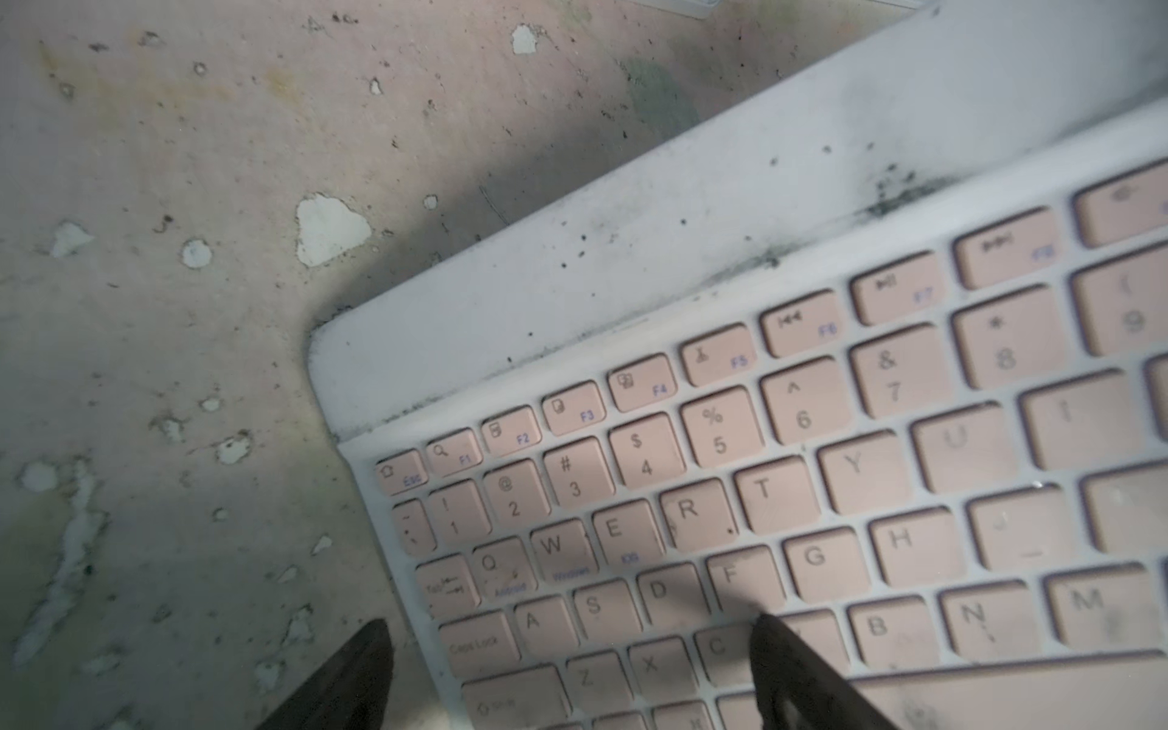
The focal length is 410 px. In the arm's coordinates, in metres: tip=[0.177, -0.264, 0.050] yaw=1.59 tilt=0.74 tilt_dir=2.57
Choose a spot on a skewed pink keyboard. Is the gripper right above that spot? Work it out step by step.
Skewed pink keyboard: at (882, 465)
Where the gripper would land: (575, 611)
Offset right in the image ≈ 0.047 m
Offset up in the image ≈ 0.033 m
Image right, in the arm's axes = (cos(yaw), sin(yaw)) = (cos(1.59), sin(1.59)) = (-0.019, 1.000)
Image up, in the arm's axes = (-sin(yaw), cos(yaw)) = (-1.000, -0.019)
Move = offset right · image right + offset up · image up = 0.047 · (-0.019, 1.000) + 0.033 · (-1.000, -0.019) = (-0.034, 0.046) m
Goal = tip + move = (0.177, -0.264) + (-0.034, 0.046) = (0.143, -0.218) m
Length of the move = √((-0.034)² + 0.046²) = 0.057 m
Lined up (within 0.02 m)? 0.057 ≥ 0.02, so no
